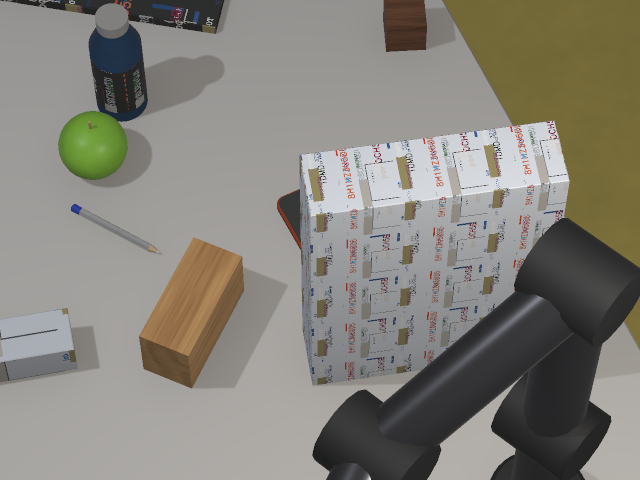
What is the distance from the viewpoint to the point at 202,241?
86.34 inches

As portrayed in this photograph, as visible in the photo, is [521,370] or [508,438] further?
[508,438]

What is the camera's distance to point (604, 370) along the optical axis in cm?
219.7

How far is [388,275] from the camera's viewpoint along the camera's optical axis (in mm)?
2038

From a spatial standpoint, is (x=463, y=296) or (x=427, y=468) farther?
(x=463, y=296)

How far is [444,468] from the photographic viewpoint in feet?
7.049

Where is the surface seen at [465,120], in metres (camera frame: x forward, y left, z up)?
(2.332, -0.138, 0.113)

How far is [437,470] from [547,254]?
430 millimetres

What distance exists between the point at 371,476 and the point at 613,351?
1.495 ft

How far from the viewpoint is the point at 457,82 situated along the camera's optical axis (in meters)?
2.353

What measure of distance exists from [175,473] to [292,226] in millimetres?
266

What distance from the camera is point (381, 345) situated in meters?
2.143

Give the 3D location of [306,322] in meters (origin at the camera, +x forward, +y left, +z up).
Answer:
(2.152, 0.012, -0.072)

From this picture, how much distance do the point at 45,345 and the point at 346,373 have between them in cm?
26.7

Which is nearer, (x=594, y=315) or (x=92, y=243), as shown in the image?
(x=594, y=315)

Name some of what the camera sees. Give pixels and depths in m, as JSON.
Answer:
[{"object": "bottle", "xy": [117, 64], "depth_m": 2.250}, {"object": "block", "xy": [192, 312], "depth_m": 2.157}]

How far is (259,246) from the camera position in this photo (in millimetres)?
2262

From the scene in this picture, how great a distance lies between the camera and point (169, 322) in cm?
215.2
